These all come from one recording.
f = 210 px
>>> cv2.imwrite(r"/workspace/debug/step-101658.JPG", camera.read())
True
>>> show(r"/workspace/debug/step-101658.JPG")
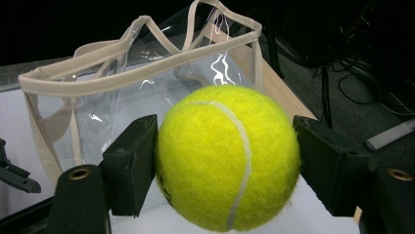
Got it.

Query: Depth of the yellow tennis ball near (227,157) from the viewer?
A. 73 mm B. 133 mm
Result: A. 73 mm
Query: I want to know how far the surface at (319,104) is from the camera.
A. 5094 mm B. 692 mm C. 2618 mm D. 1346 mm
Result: D. 1346 mm
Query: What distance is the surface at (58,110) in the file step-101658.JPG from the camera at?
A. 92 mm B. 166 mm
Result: B. 166 mm
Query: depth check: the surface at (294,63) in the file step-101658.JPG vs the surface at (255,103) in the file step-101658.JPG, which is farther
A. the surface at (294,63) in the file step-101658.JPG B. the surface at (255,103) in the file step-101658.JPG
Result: A. the surface at (294,63) in the file step-101658.JPG
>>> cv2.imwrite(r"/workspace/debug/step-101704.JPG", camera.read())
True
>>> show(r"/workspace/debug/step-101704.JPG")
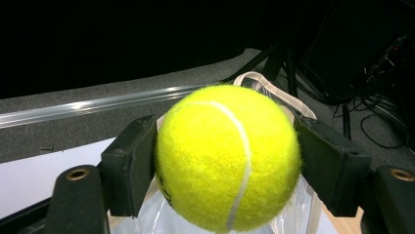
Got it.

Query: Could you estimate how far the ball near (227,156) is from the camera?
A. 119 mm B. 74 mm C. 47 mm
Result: B. 74 mm
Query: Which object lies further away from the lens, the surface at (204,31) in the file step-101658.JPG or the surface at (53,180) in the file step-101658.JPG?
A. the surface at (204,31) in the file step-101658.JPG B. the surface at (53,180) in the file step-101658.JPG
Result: A. the surface at (204,31) in the file step-101658.JPG
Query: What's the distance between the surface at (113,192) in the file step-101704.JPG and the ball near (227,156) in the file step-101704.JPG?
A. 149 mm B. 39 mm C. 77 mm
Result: B. 39 mm
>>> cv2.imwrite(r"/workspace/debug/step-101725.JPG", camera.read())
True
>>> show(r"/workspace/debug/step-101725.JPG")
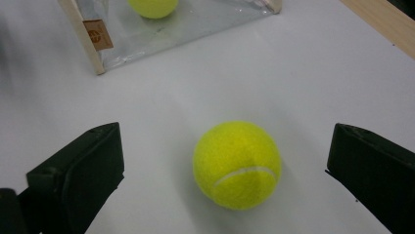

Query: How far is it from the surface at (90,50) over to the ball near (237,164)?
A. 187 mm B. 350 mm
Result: A. 187 mm
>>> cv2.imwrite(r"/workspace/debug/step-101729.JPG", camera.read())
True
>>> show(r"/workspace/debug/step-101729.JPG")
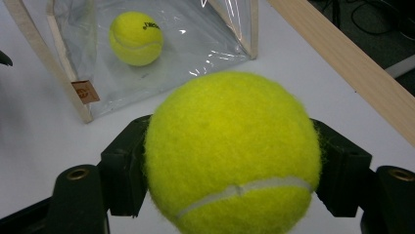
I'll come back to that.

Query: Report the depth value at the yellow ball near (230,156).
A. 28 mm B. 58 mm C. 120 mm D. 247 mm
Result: B. 58 mm
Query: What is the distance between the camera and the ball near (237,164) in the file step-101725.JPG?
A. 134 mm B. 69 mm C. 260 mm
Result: A. 134 mm
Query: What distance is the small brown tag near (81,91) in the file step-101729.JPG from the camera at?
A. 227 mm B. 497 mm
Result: A. 227 mm
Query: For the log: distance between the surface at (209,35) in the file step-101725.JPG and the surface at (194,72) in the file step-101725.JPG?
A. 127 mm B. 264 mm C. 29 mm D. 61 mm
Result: D. 61 mm
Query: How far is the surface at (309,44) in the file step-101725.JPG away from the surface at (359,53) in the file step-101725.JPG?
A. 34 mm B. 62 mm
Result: B. 62 mm
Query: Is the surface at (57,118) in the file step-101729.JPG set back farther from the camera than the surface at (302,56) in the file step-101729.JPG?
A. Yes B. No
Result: B. No
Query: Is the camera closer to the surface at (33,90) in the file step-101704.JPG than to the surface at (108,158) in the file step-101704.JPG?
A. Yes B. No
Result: B. No
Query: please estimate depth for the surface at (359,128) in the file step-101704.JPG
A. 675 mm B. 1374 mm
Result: B. 1374 mm
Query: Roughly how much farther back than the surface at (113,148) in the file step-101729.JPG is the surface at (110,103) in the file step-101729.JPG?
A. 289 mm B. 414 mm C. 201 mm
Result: C. 201 mm
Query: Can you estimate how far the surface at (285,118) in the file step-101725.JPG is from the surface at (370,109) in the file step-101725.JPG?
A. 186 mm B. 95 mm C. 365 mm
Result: B. 95 mm
